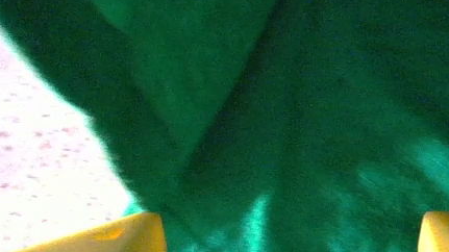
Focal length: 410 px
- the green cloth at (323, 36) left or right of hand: Right
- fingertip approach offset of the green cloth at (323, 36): 10.4 centimetres
